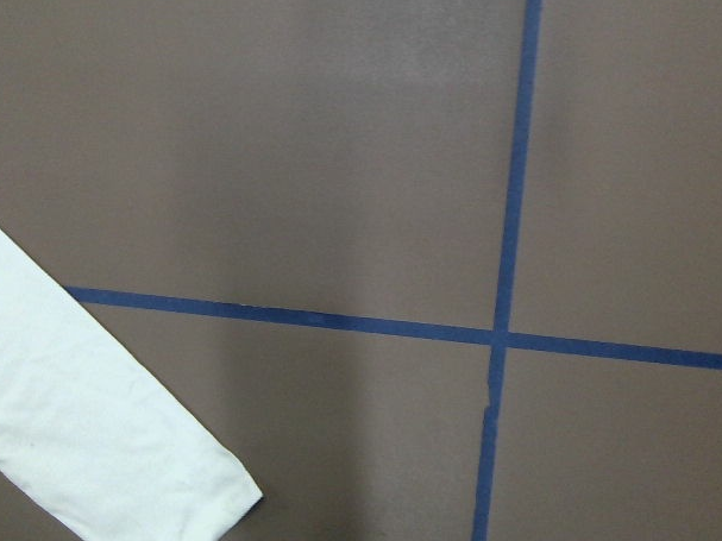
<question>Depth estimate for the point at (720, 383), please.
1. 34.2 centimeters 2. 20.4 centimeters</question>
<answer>1</answer>
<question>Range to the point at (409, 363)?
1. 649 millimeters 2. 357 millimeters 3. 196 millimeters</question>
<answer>2</answer>
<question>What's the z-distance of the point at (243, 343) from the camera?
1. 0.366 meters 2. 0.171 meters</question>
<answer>1</answer>
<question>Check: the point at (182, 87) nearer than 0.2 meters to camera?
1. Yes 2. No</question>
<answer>2</answer>
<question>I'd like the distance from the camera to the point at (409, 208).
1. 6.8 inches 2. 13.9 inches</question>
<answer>2</answer>
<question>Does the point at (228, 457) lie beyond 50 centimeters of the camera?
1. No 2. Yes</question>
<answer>1</answer>
